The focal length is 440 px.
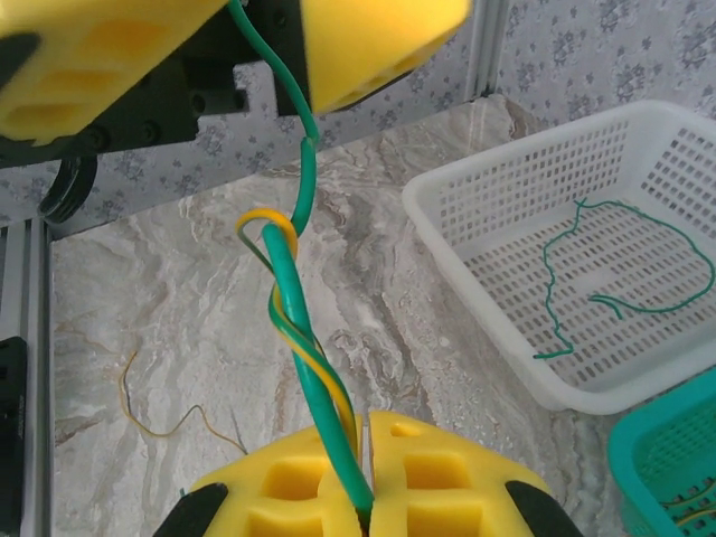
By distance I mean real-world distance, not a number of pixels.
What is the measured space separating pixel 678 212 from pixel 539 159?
0.590ft

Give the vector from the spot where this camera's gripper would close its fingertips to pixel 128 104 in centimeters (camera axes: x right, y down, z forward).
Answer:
(-6.3, -7.9, 2.2)

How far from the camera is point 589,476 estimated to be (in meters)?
0.341

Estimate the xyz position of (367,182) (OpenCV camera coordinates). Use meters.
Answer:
(0.011, -0.117, 0.593)

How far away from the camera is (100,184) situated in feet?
1.982

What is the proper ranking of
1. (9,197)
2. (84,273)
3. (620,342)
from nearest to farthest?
(620,342) < (84,273) < (9,197)

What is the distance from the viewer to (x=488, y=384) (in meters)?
0.396

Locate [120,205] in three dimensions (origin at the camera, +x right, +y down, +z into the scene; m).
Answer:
(-0.351, -0.094, 0.637)

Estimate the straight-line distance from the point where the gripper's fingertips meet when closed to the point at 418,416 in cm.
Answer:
30.7

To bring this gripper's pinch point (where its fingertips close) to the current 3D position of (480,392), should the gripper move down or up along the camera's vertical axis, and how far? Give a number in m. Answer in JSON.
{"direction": "down", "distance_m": 0.075}

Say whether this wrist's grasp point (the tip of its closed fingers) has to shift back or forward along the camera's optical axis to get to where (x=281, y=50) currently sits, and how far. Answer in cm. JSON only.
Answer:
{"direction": "forward", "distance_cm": 6.0}

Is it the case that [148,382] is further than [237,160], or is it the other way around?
[237,160]

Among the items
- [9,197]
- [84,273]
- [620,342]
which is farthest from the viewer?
[9,197]

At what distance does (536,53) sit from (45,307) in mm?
740

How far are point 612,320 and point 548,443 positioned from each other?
0.147 meters

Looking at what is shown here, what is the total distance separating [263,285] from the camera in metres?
0.490

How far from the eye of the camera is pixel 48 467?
1.229 ft

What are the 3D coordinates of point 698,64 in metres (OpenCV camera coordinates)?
(0.360, -0.217, 0.459)

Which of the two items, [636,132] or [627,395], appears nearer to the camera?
[627,395]

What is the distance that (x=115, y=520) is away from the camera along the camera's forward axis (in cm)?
34.3

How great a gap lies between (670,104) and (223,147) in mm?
574

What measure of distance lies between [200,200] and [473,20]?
0.506 metres

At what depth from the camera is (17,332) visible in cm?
47.0

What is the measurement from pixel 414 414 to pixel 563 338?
0.160 m

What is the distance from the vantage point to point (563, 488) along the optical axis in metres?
0.337

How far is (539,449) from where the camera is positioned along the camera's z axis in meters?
0.357

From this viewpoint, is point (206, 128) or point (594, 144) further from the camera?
point (206, 128)
